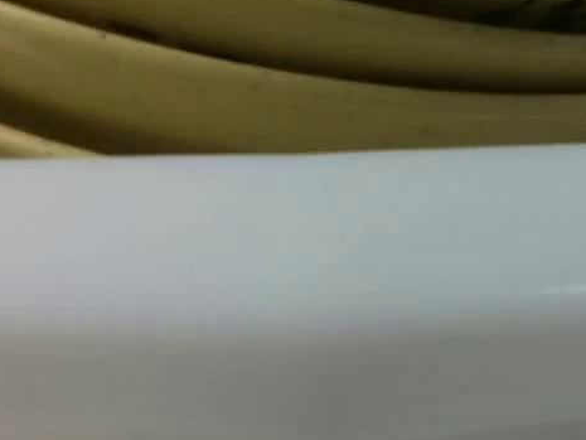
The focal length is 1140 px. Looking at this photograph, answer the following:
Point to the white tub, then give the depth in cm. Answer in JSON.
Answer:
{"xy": [408, 334], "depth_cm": 10.0}

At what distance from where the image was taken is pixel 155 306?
10.2 cm

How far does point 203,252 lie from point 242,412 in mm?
15

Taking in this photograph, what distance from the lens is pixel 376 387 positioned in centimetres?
10.3

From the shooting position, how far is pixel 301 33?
0.538 ft

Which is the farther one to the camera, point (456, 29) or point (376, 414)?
point (456, 29)

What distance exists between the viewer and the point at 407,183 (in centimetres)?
11.5

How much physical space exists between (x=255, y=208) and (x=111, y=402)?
23 millimetres

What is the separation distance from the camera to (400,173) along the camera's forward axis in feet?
0.381

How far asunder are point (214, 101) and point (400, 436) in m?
0.069

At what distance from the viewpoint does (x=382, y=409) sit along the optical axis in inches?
4.14

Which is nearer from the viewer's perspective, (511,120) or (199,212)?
(199,212)

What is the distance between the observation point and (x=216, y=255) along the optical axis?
107 mm

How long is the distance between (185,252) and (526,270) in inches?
1.23

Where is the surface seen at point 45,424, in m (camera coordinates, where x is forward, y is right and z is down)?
(0.108, -0.022, 0.019)

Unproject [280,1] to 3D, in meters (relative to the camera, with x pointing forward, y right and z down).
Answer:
(0.160, -0.001, -0.030)

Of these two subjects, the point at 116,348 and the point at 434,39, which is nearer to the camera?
the point at 116,348

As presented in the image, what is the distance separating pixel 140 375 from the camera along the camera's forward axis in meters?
0.103
